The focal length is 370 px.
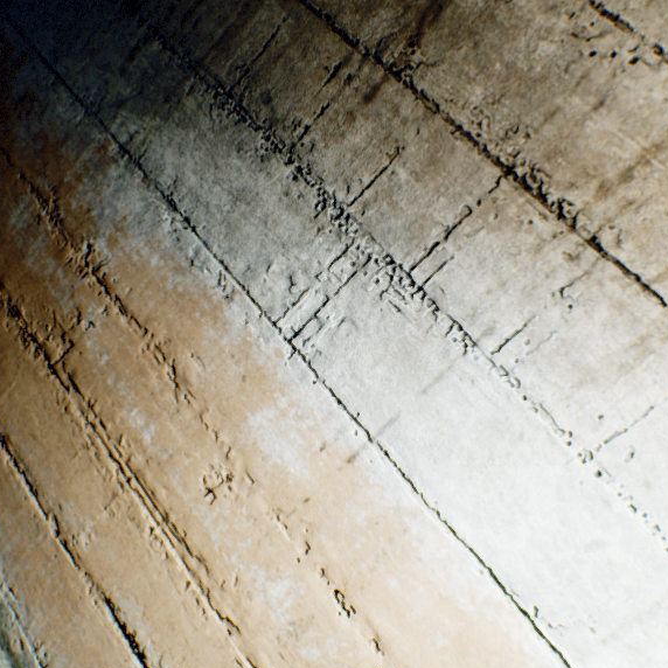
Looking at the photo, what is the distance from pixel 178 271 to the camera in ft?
3.68

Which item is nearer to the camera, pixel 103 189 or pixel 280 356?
pixel 280 356

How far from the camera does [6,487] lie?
1.30 meters

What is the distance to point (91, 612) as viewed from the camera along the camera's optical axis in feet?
3.89

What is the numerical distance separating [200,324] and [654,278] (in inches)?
43.7

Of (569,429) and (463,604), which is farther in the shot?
(463,604)

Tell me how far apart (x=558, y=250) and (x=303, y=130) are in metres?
0.72

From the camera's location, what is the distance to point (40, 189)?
4.23ft

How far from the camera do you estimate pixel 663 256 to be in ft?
2.44

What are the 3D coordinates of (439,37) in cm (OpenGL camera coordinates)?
(25, 71, -87)

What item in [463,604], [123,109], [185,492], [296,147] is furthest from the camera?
[123,109]

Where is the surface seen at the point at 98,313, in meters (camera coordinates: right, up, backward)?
(-0.74, 0.07, -1.20)

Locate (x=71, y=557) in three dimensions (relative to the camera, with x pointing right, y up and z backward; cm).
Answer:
(-82, -70, -121)

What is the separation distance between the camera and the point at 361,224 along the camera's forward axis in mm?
961

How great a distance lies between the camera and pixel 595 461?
800 millimetres

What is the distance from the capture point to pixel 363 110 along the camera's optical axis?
956mm

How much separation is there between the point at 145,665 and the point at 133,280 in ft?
3.71

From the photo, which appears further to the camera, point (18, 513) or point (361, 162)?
point (18, 513)

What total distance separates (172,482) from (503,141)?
4.12 feet

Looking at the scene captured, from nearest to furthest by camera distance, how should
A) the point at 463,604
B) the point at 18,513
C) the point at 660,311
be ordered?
the point at 660,311 < the point at 463,604 < the point at 18,513

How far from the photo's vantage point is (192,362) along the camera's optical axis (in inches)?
43.3

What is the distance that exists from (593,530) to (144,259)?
1.36m

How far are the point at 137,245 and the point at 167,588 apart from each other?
1014mm
